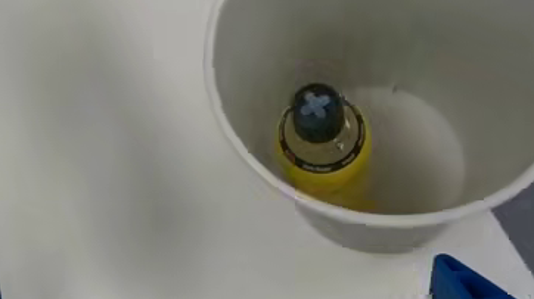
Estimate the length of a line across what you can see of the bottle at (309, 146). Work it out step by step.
Physical size ≈ 5.9 cm
Edges: (276, 147), (369, 145)
Size in pixels = √((369 - 276)² + (147 - 145)²) = 93 px
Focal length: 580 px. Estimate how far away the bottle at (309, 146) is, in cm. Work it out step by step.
Distance = focal length · physical size / size in pixels = 580 · 5.9 / 93 = 36.8 cm
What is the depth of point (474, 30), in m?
0.413
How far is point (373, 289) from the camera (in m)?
0.488
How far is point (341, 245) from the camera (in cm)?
49.6
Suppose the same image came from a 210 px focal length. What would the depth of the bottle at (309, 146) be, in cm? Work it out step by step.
Distance = focal length · physical size / size in pixels = 210 · 5.9 / 93 = 13.3 cm
